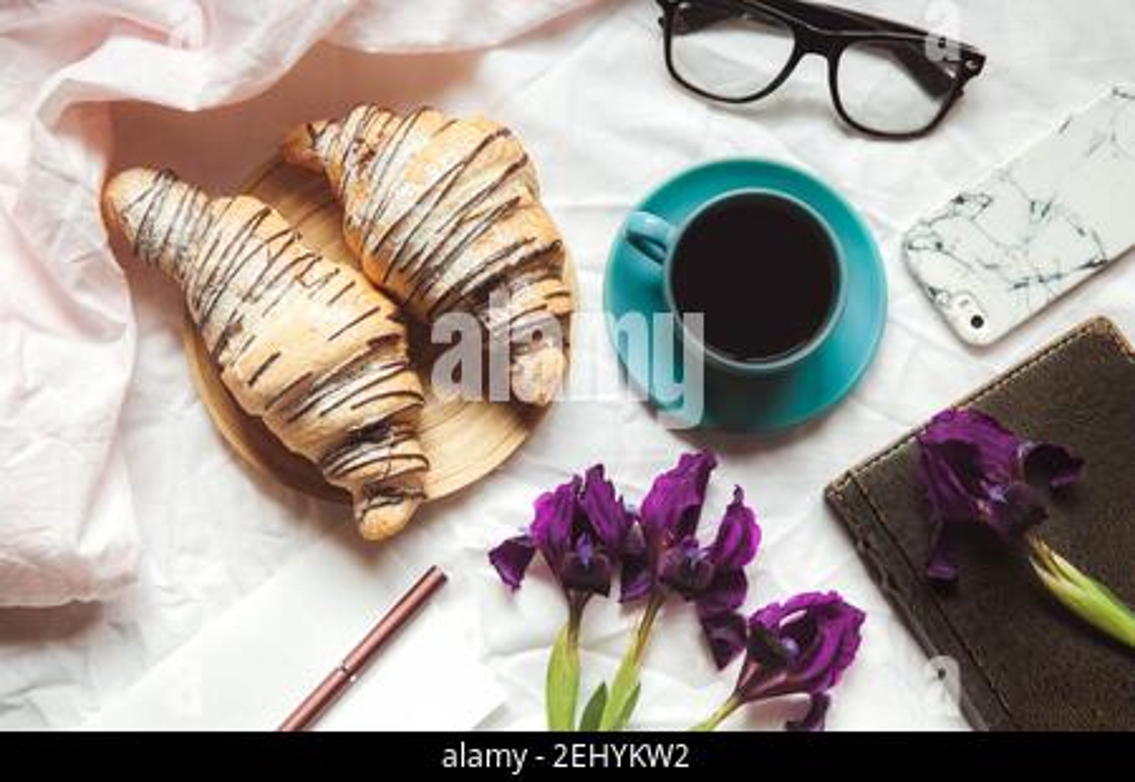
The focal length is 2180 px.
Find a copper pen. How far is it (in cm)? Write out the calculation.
Position in the image: (364, 652)
Edges: (288, 730), (440, 571)
Size in pixels = √((440 − 288)² + (730 − 571)²) = 220 px
Real size ≈ 10.4 cm
Depth = focal length × real size ÷ size in pixels = 2180 × 10.4 ÷ 220 = 103.1 cm
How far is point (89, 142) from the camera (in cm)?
103.1
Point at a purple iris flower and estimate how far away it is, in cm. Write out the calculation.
Position in the image: (689, 558)
Edges: (669, 472), (725, 664)
Size in pixels = √((725 − 669)² + (664 − 472)²) = 200 px
Real size ≈ 9.5 cm
Depth = focal length × real size ÷ size in pixels = 2180 × 9.5 ÷ 200 = 103.5 cm
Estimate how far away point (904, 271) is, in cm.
107.2
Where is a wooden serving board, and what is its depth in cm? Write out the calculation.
Position in the image: (442, 422)
Edges: (245, 185), (467, 483)
Size in pixels = √((467 − 245)² + (483 − 185)²) = 372 px
Real size ≈ 17.9 cm
Depth = focal length × real size ÷ size in pixels = 2180 × 17.9 ÷ 372 = 104.9 cm
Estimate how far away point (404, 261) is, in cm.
101.6
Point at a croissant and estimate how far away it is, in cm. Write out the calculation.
Position in the image: (288, 336)
Edges: (145, 170), (422, 498)
Size in pixels = √((422 − 145)² + (498 − 170)²) = 429 px
Real size ≈ 20.0 cm
Depth = focal length × real size ÷ size in pixels = 2180 × 20.0 ÷ 429 = 101.6 cm
